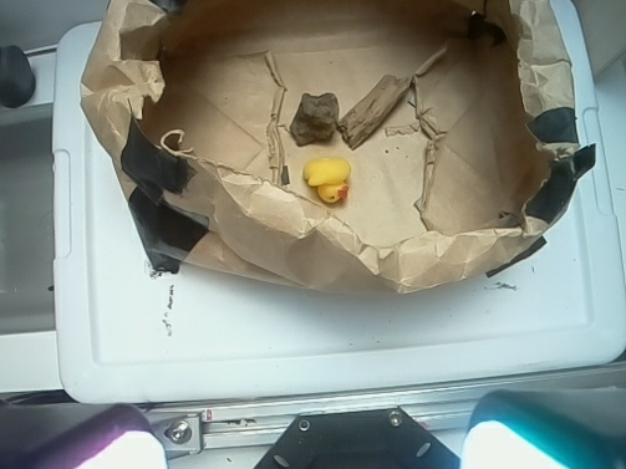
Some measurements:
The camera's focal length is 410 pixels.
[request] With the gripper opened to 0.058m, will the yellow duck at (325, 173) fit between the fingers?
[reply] Yes
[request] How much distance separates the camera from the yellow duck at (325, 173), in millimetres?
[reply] The depth is 286mm.
